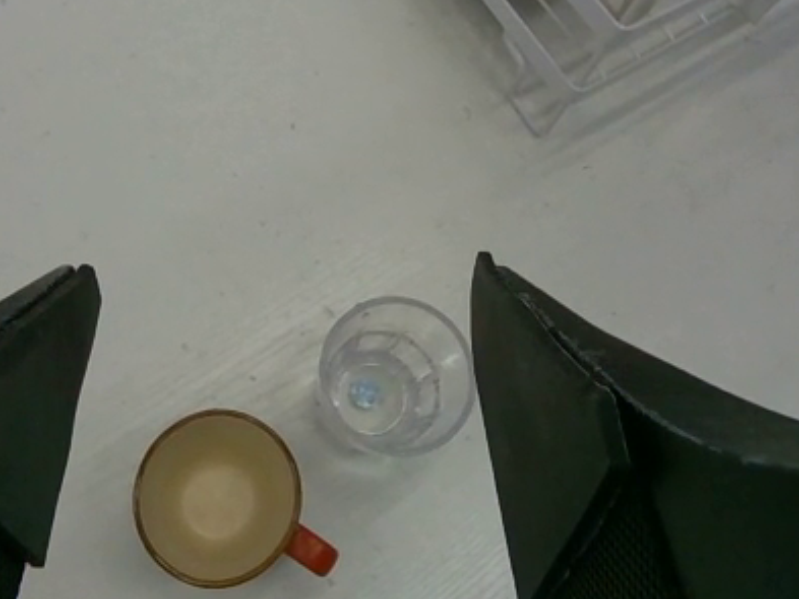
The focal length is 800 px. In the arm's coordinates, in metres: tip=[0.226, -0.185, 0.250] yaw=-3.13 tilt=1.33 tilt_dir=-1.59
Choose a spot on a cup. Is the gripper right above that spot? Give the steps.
Cup: at (218, 482)
Where the gripper would land: (247, 469)
Error right in the picture ≈ -0.010 m
Error up in the picture ≈ -0.005 m
Picture right, in the arm's axes = (cos(yaw), sin(yaw)) = (cos(-3.13), sin(-3.13)) = (-1.000, -0.012)
Picture up, in the arm's axes = (-sin(yaw), cos(yaw)) = (0.012, -1.000)
Move = error right * picture right + error up * picture up = -0.010 * (-1.000, -0.012) + (-0.005) * (0.012, -1.000) = (0.010, 0.005) m
Target = tip + move = (0.226, -0.185) + (0.010, 0.005) = (0.236, -0.180) m
Distance to move = sqrt(0.010^2 + 0.005^2) = 0.011 m
Lined up (within 0.02 m)? 0.011 < 0.02, so yes
